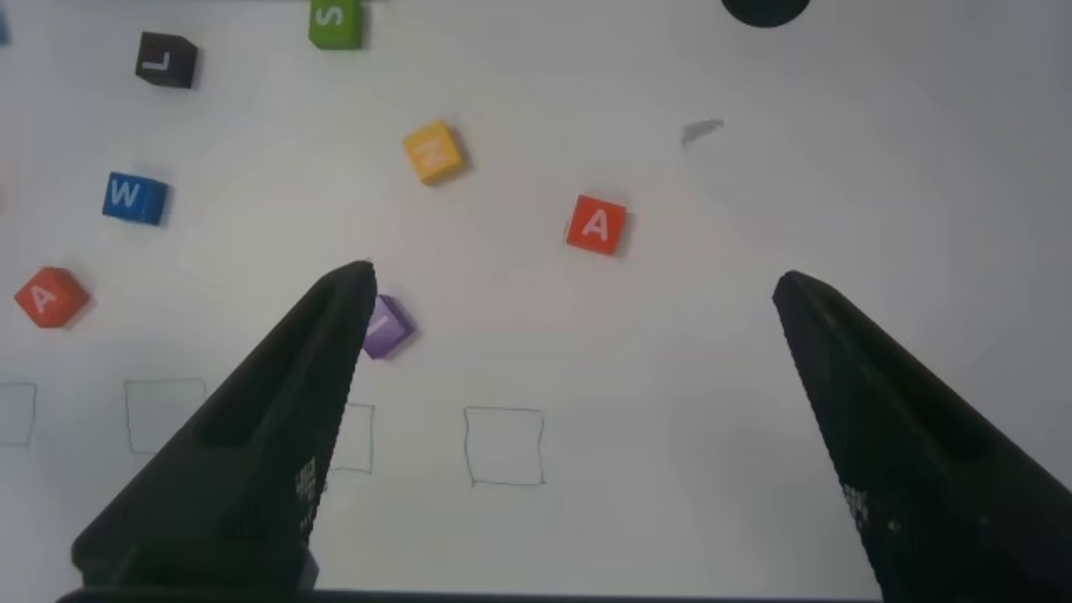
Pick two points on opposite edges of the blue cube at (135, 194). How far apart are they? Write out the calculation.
Physical size ≈ 2.8 cm
Edges: (131, 219), (139, 178)
Size in pixels = √((139 − 131)² + (219 − 178)²) = 42 px
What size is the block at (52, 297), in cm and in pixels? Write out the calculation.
Physical size ≈ 3.6 cm
Edges: (31, 319), (72, 278)
Size in pixels = √((72 − 31)² + (319 − 278)²) = 58 px
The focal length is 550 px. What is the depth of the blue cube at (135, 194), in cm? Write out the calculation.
Depth = focal length × physical size ÷ size in pixels = 550 × 2.8 ÷ 42 = 36.7 cm
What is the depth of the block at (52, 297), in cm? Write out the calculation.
Depth = focal length × physical size ÷ size in pixels = 550 × 3.6 ÷ 58 = 34.1 cm
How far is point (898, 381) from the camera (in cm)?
8.6
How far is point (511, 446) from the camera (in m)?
0.344
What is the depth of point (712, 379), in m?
0.336
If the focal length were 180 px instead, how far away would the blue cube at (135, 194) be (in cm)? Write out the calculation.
Depth = focal length × physical size ÷ size in pixels = 180 × 2.8 ÷ 42 = 12.0 cm
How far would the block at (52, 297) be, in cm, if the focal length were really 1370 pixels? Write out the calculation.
Depth = focal length × physical size ÷ size in pixels = 1370 × 3.6 ÷ 58 = 85.0 cm
